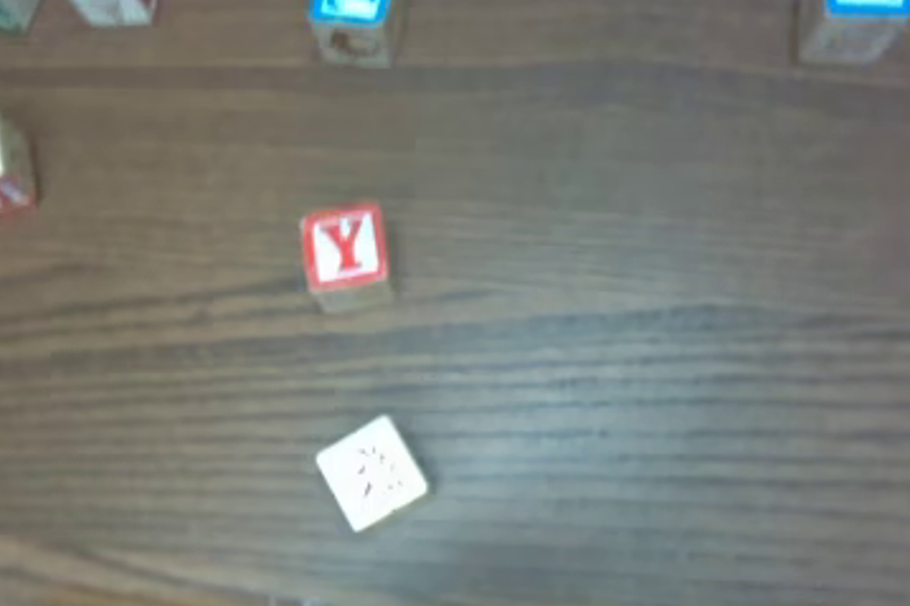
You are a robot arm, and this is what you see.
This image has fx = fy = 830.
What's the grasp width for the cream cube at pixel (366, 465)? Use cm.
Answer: 2.9 cm
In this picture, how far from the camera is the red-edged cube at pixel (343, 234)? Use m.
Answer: 0.304 m
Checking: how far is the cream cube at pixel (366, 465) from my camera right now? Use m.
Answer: 0.290 m
